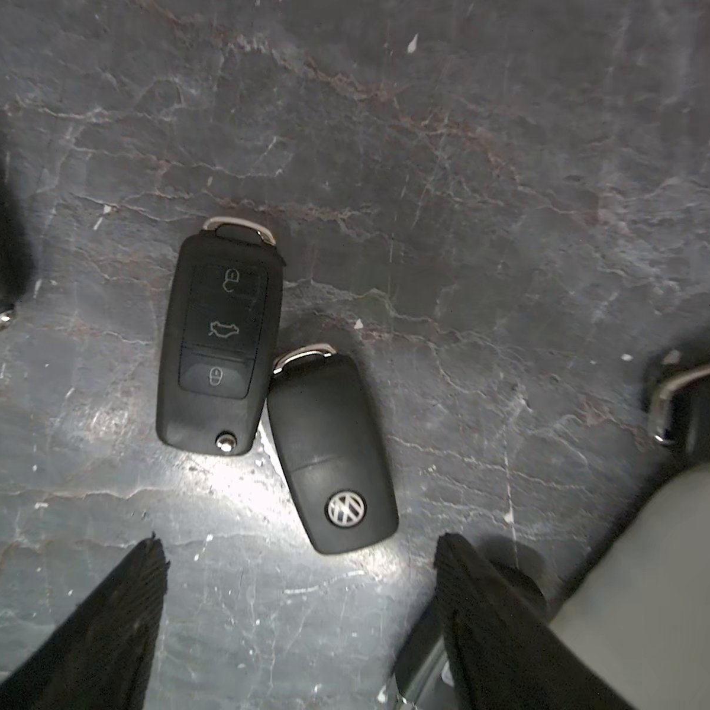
**Question:** Assuming grippers parked at each side edge of the image and the closer one picks things up, will the right gripper pick up the long black Audi fob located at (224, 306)?
**Answer:** no

**Question:** For the long black Audi fob to be kept by the crop, which half of the frame should be trimmed off, left or right?
**Answer:** right

